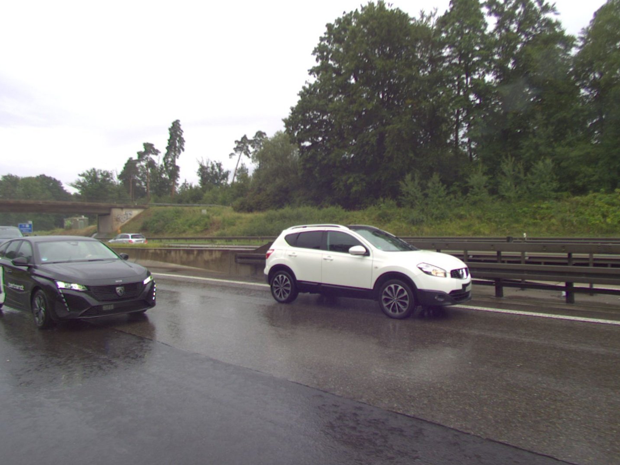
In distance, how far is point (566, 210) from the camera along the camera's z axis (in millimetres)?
32544

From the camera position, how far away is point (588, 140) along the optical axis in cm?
4869

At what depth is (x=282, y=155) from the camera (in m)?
65.4

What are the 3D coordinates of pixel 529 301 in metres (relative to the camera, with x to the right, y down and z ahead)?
(4.45, 1.36, 9.01)

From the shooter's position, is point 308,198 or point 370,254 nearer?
point 370,254

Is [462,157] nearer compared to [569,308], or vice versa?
[569,308]

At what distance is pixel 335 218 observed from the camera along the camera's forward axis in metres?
45.3

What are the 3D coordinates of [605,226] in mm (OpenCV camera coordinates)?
(19802, -410, 29961)

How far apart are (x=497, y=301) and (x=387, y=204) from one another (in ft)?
137

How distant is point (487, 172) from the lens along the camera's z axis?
44407 millimetres

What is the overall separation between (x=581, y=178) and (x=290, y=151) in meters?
37.8

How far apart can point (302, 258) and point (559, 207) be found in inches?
1192

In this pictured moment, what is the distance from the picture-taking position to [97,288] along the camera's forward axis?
22.8 ft

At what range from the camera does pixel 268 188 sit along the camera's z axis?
62.9m

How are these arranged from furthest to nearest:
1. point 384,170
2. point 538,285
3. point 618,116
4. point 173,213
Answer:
point 173,213
point 384,170
point 618,116
point 538,285

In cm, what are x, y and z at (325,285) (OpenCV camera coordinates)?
(30, 100, 836)

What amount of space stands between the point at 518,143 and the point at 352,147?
1723cm

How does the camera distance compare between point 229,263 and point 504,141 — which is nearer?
point 229,263

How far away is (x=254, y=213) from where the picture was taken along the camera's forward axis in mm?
66363

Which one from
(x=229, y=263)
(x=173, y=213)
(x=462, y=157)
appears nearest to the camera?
(x=229, y=263)

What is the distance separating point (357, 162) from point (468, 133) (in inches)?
468

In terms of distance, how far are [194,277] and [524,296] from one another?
31.3ft

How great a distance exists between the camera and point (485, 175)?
44857 millimetres
